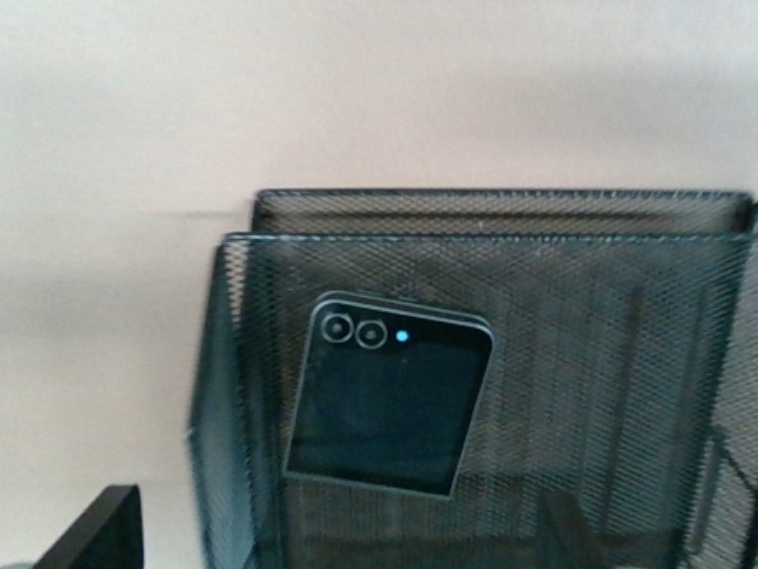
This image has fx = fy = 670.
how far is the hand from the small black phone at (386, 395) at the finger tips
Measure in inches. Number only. 4.1
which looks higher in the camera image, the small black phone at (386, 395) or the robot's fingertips the small black phone at (386, 395)
